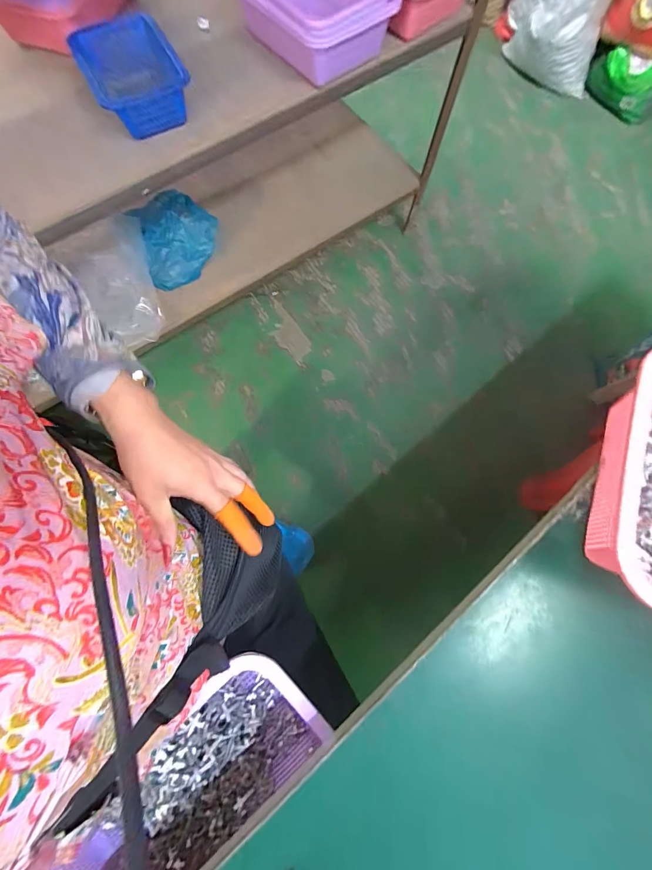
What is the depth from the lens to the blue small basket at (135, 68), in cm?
60.9
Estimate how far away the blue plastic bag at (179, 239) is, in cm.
96.3
